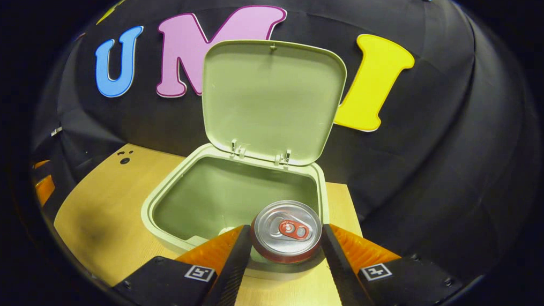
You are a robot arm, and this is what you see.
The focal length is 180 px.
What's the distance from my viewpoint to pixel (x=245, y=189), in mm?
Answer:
333 mm
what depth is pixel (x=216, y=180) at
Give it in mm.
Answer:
319 mm
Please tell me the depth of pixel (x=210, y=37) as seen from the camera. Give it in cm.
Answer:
29 cm
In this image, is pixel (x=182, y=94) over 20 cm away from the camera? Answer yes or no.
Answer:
Yes
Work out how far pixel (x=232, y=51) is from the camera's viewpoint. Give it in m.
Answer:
0.18 m
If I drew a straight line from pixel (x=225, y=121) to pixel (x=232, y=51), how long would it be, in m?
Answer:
0.12 m
